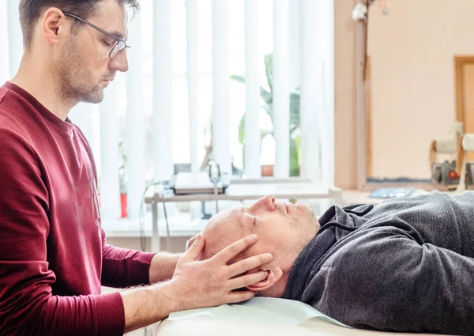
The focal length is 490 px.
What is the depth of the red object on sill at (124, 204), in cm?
259.8
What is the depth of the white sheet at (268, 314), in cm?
98.7
